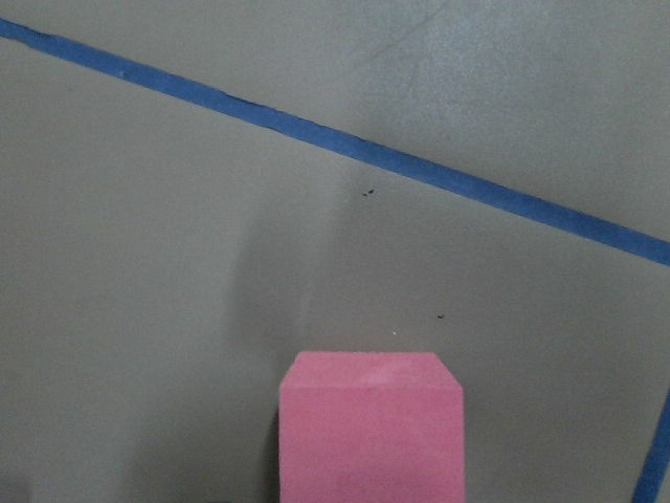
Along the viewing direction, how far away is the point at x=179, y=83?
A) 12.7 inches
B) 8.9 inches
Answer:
B
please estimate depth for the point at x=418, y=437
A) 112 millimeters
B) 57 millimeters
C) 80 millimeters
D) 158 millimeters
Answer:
D
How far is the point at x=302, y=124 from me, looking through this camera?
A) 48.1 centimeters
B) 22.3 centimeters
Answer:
B
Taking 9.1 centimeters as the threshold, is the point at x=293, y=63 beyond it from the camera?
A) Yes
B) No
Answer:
A
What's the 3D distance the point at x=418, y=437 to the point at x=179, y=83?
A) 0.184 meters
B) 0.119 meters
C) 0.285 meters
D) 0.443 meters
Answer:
A
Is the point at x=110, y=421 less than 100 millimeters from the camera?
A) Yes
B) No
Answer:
B
